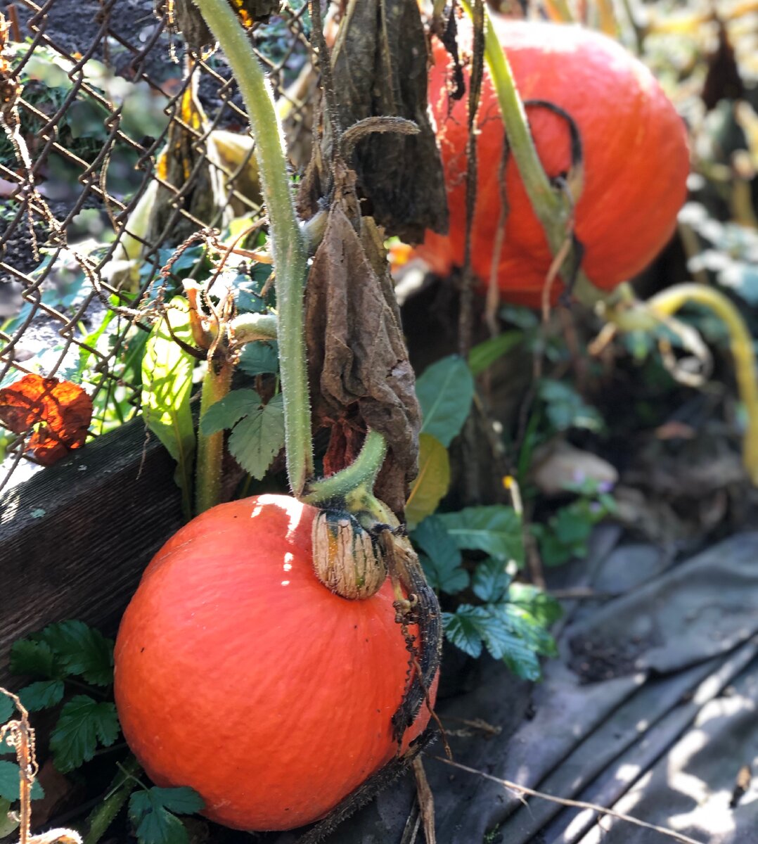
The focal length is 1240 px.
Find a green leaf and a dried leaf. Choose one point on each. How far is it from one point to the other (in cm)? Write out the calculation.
Green leaf: pixel (171, 392), depth ≈ 86.8 cm
Dried leaf: pixel (361, 347), depth ≈ 79.9 cm
Offset in the image plane ≈ 13.8 cm
Depth offset = 86.8 - 79.9 = 6.9 cm
Total distance = √(offset in the image plane² + depth offset²) = √(13.8² + 6.9²) = 15.4 cm
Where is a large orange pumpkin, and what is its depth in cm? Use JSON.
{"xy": [257, 670], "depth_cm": 76.2}
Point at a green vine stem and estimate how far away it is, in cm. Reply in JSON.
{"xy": [210, 442], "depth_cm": 88.0}
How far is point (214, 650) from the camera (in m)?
0.77
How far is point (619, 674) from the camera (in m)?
1.11
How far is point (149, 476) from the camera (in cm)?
88.6
